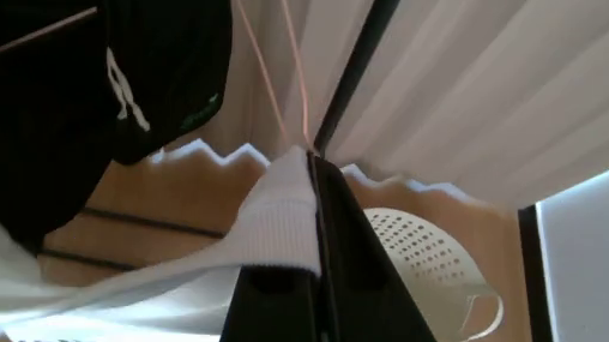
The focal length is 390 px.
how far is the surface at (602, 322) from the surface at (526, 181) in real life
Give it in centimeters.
44.8 centimeters
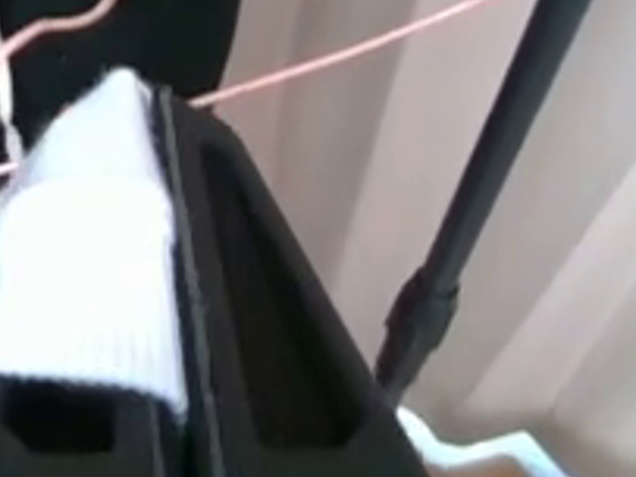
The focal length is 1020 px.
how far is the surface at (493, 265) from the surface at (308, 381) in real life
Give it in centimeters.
107.8 centimeters
